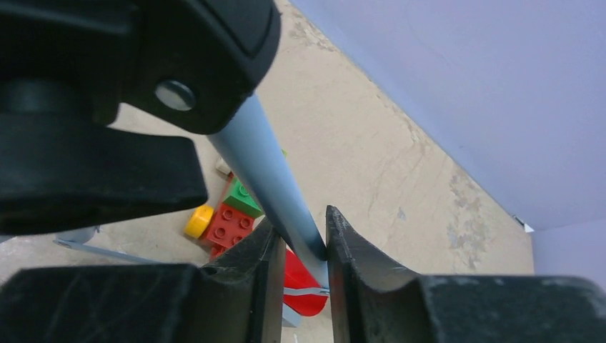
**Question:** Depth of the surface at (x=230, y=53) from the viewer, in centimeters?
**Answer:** Its depth is about 5.1 centimeters.

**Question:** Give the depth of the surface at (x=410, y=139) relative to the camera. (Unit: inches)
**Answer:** 19.2 inches from the camera.

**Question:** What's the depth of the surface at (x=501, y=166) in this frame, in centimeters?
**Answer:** Close to 55.0 centimeters.

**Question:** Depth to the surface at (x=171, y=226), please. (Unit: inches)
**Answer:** Its depth is about 9.8 inches.

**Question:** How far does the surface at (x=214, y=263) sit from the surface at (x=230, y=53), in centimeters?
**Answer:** About 5.7 centimeters, straight-line.

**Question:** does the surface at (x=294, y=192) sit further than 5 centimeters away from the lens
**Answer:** yes

